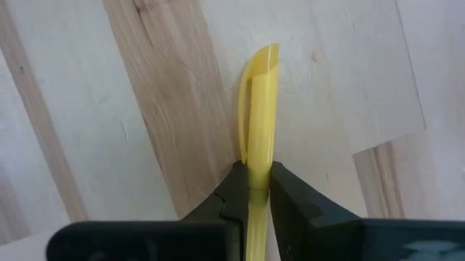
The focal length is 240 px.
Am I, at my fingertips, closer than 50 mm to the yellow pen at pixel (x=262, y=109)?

yes

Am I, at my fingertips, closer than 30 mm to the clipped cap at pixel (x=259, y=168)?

yes

